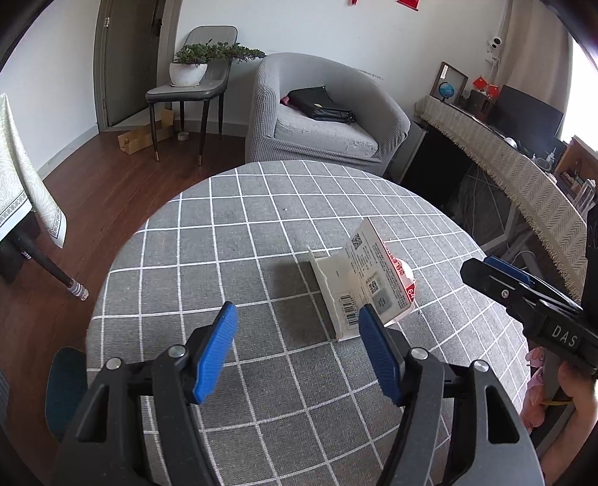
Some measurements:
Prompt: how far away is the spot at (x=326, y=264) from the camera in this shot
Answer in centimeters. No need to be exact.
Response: around 19 centimeters

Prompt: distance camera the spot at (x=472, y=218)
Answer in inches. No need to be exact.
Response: around 48 inches

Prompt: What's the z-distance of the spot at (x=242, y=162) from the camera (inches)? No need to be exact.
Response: around 50 inches

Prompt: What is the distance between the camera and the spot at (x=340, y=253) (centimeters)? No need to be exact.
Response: around 20 centimeters

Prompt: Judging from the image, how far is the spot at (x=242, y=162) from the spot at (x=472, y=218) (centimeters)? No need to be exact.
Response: around 151 centimeters

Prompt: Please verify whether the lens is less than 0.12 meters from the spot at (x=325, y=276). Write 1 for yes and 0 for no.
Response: 0

